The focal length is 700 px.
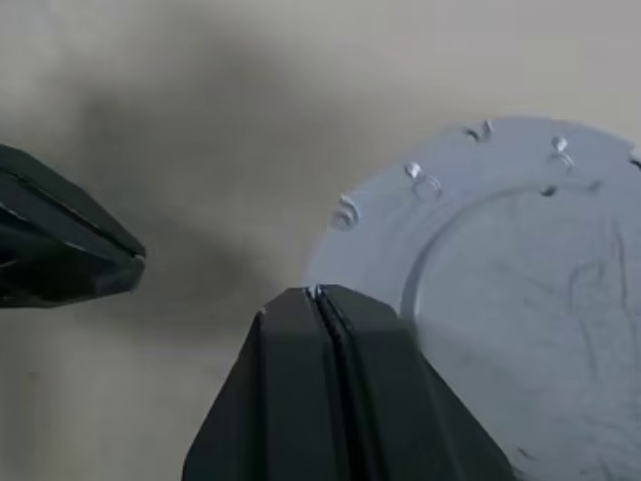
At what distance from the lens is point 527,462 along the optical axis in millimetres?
98

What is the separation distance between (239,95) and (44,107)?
6.0 cm

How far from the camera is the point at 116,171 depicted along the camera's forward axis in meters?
0.192

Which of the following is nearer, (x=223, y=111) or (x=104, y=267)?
(x=104, y=267)

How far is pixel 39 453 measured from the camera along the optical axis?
152 millimetres

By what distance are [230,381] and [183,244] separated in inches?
4.21

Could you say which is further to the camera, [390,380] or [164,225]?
[164,225]

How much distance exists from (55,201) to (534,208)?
0.083 metres

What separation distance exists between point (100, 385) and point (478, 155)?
100 millimetres

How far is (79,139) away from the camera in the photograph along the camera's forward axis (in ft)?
0.649

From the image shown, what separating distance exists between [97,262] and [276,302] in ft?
0.165

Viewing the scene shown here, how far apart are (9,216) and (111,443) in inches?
2.52

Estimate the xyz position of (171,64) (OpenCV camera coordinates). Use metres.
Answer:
(-0.047, -0.056, 0.215)

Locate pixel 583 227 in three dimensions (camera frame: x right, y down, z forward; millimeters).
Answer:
(41, -2, 114)

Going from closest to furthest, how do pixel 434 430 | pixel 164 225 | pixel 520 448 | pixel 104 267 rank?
pixel 434 430, pixel 520 448, pixel 104 267, pixel 164 225

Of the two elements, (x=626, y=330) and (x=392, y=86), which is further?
(x=392, y=86)

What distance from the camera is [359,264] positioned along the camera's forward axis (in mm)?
111

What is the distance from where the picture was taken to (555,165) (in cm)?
11.9

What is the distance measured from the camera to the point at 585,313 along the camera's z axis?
0.108 m

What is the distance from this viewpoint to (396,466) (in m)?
0.062

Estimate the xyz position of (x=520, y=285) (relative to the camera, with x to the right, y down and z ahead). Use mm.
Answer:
(30, 7, 109)

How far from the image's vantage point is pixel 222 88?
8.27 inches

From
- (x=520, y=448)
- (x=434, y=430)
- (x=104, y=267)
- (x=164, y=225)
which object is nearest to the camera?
(x=434, y=430)
